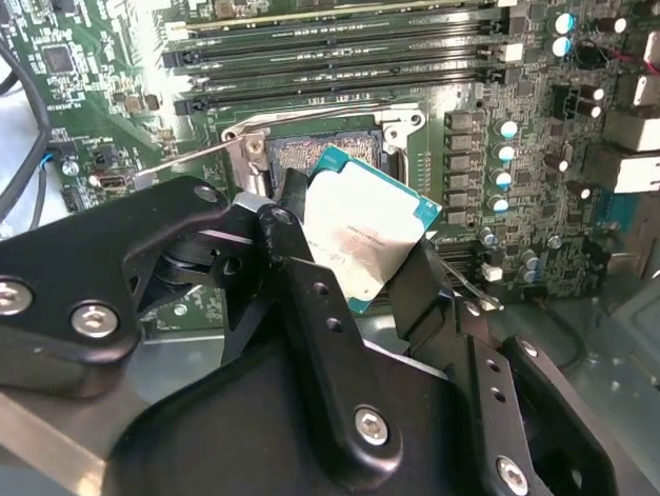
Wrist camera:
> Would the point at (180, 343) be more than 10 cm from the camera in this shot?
Yep.
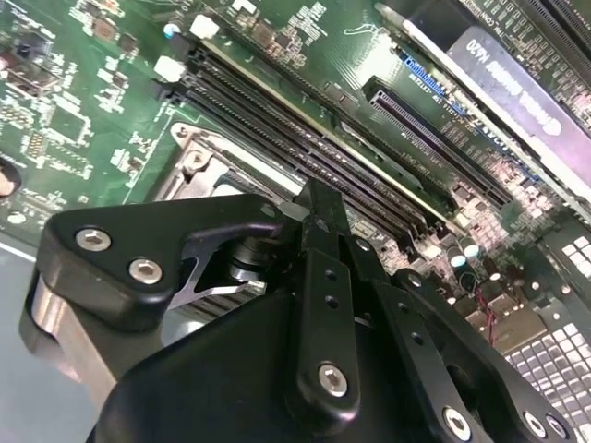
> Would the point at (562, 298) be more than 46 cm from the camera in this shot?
Nope.
